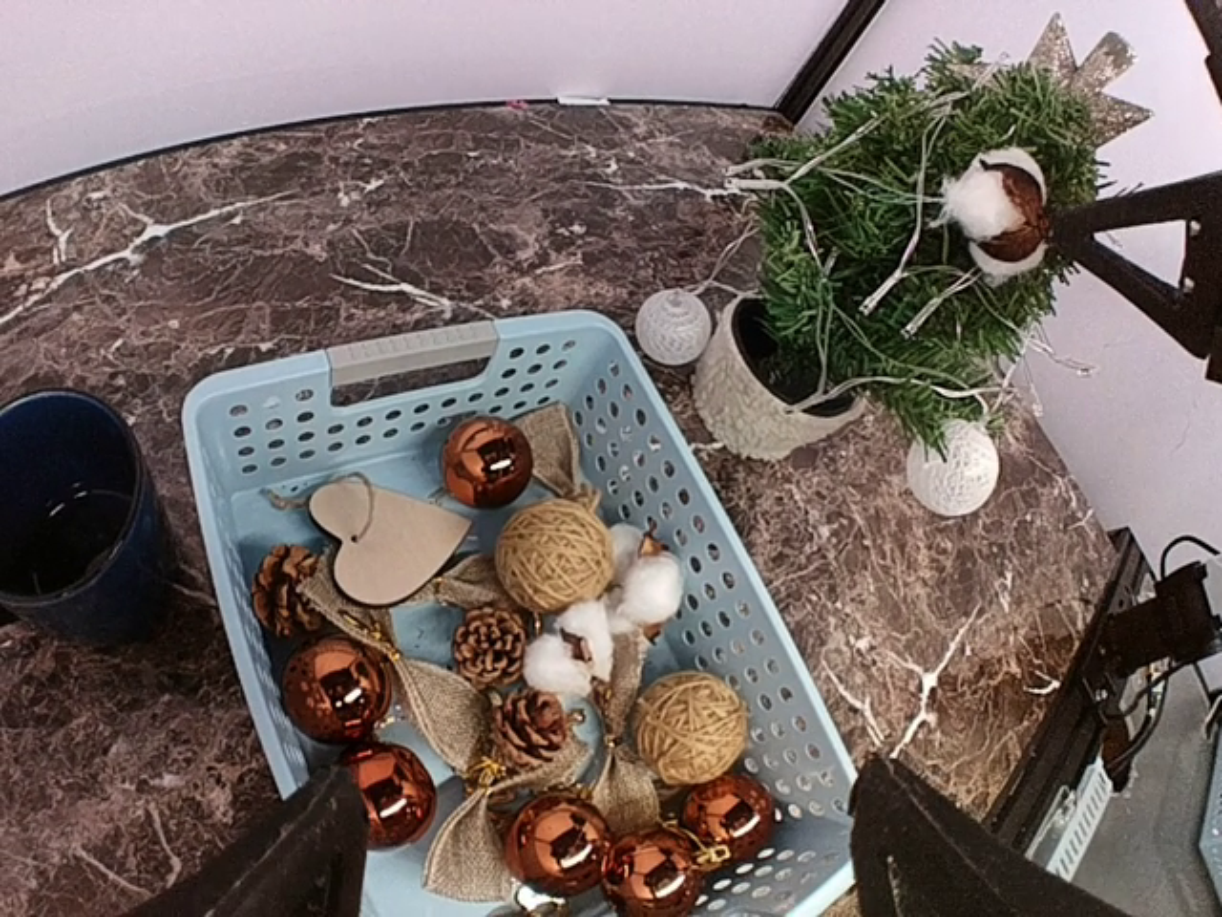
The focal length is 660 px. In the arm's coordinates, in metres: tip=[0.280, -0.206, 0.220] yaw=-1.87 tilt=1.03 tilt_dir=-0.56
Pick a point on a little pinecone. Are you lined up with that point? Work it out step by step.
Little pinecone: at (489, 640)
Where the gripper would land if it went straight down: (439, 814)
Error right in the picture: about 0.018 m
Error up in the picture: about 0.077 m
Picture right, in the arm's axes = (cos(yaw), sin(yaw)) = (cos(-1.87), sin(-1.87)) = (-0.295, -0.956)
Picture up, in the arm's axes = (-sin(yaw), cos(yaw)) = (0.956, -0.295)
Move = error right * picture right + error up * picture up = 0.018 * (-0.295, -0.956) + 0.077 * (0.956, -0.295) = (0.068, -0.040) m
Goal = tip + move = (0.280, -0.206) + (0.068, -0.040) = (0.348, -0.246) m
Distance to move = sqrt(0.068^2 + (-0.040)^2) = 0.079 m
Lined up (within 0.02 m)? 0.079 >= 0.02, so no
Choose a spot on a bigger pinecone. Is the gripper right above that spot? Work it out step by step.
Bigger pinecone: at (531, 721)
Where the gripper would land if it went straight down: (439, 814)
Error right in the picture: about 0.037 m
Error up in the picture: about 0.042 m
Picture right, in the arm's axes = (cos(yaw), sin(yaw)) = (cos(-1.87), sin(-1.87)) = (-0.295, -0.956)
Picture up, in the arm's axes = (-sin(yaw), cos(yaw)) = (0.956, -0.295)
Move = error right * picture right + error up * picture up = 0.037 * (-0.295, -0.956) + 0.042 * (0.956, -0.295) = (0.029, -0.048) m
Goal = tip + move = (0.280, -0.206) + (0.029, -0.048) = (0.309, -0.254) m
Distance to move = sqrt(0.029^2 + (-0.048)^2) = 0.056 m
Lined up (within 0.02 m)? 0.056 >= 0.02, so no
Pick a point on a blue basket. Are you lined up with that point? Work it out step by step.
Blue basket: at (264, 425)
Where the gripper would land if it went straight down: (439, 814)
Error right in the picture: about -0.095 m
Error up in the picture: about 0.150 m
Picture right, in the arm's axes = (cos(yaw), sin(yaw)) = (cos(-1.87), sin(-1.87)) = (-0.295, -0.956)
Picture up, in the arm's axes = (-sin(yaw), cos(yaw)) = (0.956, -0.295)
Move = error right * picture right + error up * picture up = -0.095 * (-0.295, -0.956) + 0.150 * (0.956, -0.295) = (0.171, 0.047) m
Goal = tip + move = (0.280, -0.206) + (0.171, 0.047) = (0.451, -0.159) m
Distance to move = sqrt(0.171^2 + 0.047^2) = 0.177 m
Lined up (within 0.02 m)? 0.177 >= 0.02, so no
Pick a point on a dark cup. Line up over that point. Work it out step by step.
Dark cup: at (83, 526)
Where the gripper would land if it went straight down: (439, 814)
Error right in the picture: about -0.185 m
Error up in the picture: about 0.103 m
Picture right, in the arm's axes = (cos(yaw), sin(yaw)) = (cos(-1.87), sin(-1.87)) = (-0.295, -0.956)
Picture up, in the arm's axes = (-sin(yaw), cos(yaw)) = (0.956, -0.295)
Move = error right * picture right + error up * picture up = -0.185 * (-0.295, -0.956) + 0.103 * (0.956, -0.295) = (0.153, 0.146) m
Goal = tip + move = (0.280, -0.206) + (0.153, 0.146) = (0.433, -0.060) m
Distance to move = sqrt(0.153^2 + 0.146^2) = 0.211 m
Lined up to begin with (within 0.02 m)? 0.211 >= 0.02, so no
